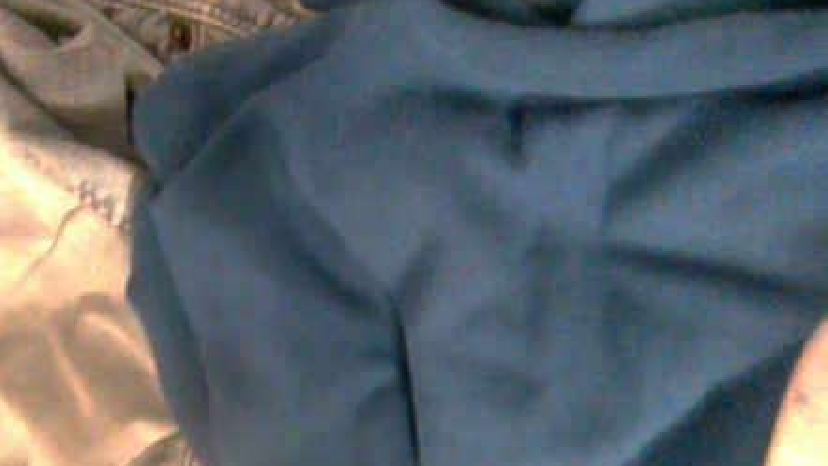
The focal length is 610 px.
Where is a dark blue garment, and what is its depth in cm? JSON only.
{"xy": [508, 236], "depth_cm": 18.8}
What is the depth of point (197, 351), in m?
0.199
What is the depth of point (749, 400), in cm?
18.9
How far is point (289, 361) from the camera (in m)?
0.194
